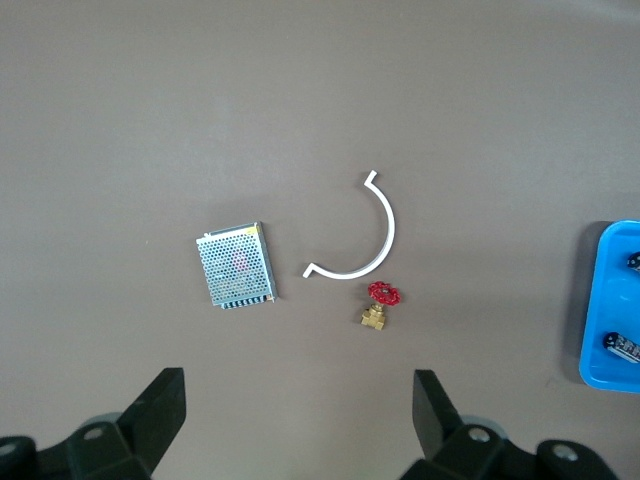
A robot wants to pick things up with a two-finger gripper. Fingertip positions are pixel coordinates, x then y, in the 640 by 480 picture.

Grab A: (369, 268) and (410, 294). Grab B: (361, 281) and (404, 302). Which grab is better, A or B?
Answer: B

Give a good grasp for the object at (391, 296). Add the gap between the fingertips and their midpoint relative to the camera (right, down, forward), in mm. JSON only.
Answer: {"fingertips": [[377, 304], [388, 278]], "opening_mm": 45, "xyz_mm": [96, 76, 623]}

